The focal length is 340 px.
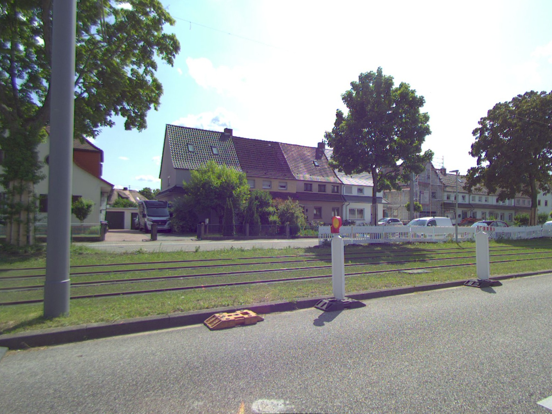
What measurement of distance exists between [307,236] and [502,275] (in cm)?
1653

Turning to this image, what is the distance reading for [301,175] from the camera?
38.4 meters

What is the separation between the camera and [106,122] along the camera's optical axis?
1425cm

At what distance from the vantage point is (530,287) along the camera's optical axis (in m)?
6.92

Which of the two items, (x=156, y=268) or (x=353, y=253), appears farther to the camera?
(x=353, y=253)

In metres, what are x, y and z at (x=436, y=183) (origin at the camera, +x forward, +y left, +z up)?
(48.23, -23.27, 3.24)

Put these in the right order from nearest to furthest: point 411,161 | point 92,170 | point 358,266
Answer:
point 358,266, point 411,161, point 92,170

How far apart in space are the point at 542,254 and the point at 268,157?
2878 centimetres

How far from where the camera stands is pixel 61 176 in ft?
15.9

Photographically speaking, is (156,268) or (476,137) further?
(476,137)

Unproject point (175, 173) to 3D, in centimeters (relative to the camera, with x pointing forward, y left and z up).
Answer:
(3200, 931, 295)

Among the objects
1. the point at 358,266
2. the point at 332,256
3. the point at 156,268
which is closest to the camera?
the point at 332,256

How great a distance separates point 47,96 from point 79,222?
21.6 m

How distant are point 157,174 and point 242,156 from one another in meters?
10.6

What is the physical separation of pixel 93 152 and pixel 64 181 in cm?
2513

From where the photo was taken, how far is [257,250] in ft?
44.8

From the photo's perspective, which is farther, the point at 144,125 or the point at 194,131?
the point at 194,131

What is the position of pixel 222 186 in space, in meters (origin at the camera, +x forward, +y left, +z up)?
(29.03, 4.54, 1.70)

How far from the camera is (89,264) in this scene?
10.2 meters

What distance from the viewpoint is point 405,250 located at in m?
14.3

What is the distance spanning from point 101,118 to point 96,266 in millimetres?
6932

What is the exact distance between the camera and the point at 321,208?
39252 mm

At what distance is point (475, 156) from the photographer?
96.0ft
